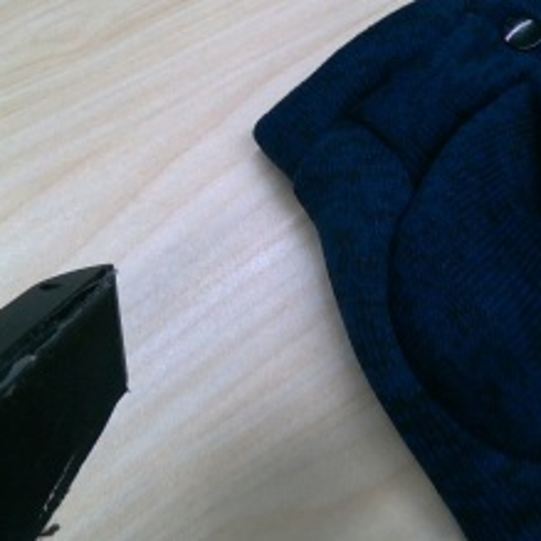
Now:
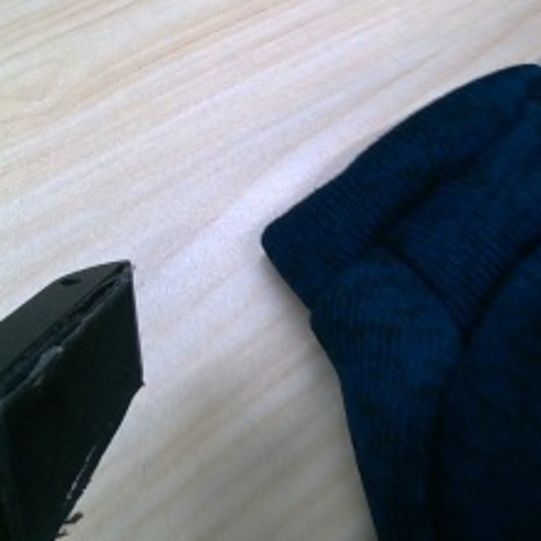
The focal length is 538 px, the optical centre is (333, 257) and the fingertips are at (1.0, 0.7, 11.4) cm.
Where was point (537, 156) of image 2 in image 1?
[473, 51]
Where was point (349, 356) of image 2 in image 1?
[323, 202]
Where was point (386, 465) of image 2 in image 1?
[352, 274]
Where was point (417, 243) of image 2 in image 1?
[373, 110]
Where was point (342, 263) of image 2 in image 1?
[315, 135]
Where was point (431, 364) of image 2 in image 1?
[386, 196]
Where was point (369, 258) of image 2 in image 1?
[336, 127]
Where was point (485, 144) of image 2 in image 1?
[429, 41]
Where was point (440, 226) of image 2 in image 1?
[392, 97]
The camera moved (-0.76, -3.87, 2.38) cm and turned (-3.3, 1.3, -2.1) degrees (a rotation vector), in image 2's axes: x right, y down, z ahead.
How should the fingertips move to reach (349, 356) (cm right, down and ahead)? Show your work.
Same point in image 1: (323, 202)
Lens distortion: small
With the camera's turn undone = (323, 202) rotated by (3.3, -1.3, 2.1) degrees = (313, 170)
Parallax in y = 170 - 356 = -186 px
Pixels from centre = 170 - 257 = -87 px
Depth = (focal length * move down - pixels from centre * move ahead) / parallax = (538 * (-3.87) - (-87) * 2.38) / (-186) = (-2082.06 - (-207.06)) / (-186) = -1875 / (-186) = 10.1 cm
Right of the camera = (x - centre x) * depth / focal length = (349 - 333) * 10.1 / 538 = 0.3 cm
Down from the camera = (y - centre y) * depth / focal length = (356 - 257) * 10.1 / 538 = 1.9 cm
From the fingertips = (right, down, depth) - fingertips = (0.3, 1.9, 10.1) - (1.0, 0.7, 11.4) = (-0.7, 1.2, -1.3) cm
If I closed now, would that point be between the fingertips? yes
